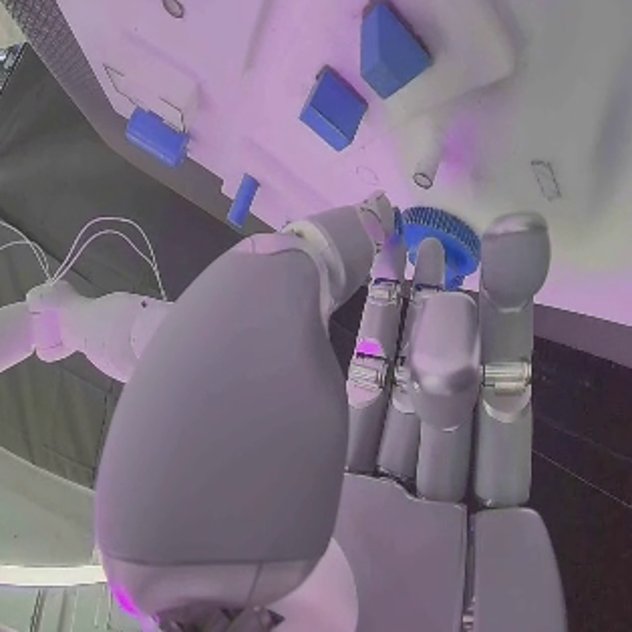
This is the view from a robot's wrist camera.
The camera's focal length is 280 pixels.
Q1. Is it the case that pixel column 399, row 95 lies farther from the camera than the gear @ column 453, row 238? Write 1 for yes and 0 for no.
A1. 0

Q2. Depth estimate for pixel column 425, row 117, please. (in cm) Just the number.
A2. 9.9

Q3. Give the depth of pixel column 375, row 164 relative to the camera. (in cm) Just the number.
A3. 15.0

